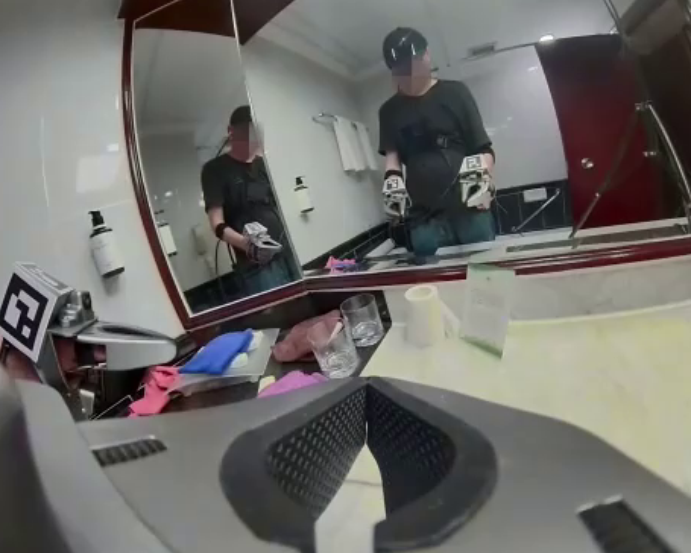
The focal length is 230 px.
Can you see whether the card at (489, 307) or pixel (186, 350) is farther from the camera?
pixel (186, 350)

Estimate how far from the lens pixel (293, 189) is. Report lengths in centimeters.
102.1

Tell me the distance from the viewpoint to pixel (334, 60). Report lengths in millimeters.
1264

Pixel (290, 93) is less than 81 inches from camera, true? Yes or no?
Yes

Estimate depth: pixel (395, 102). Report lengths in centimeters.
86.5

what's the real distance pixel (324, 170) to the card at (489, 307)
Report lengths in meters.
1.146

